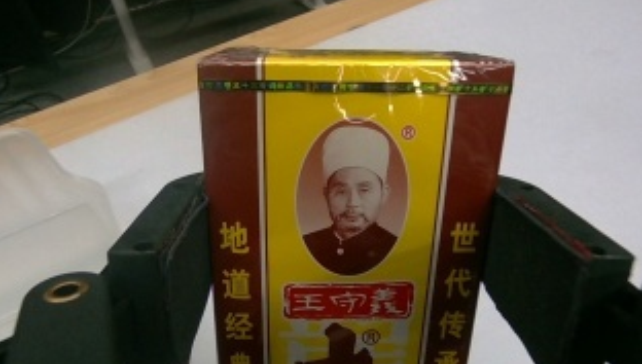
### In terms of depth, which comes first from the camera: pixel [266, 235] or pixel [161, 7]?
pixel [266, 235]

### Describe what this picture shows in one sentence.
A yellow and brown box with Chinese writing and an oval portrait of a man in a white hat stands between two dark gripper jaws over a white surface, with a clear plastic object at the left.

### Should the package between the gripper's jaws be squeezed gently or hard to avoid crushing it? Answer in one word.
Gently

### How far into the scene is the box near [354, 241], counting from the camera? (Unit: meters)
0.088 metres

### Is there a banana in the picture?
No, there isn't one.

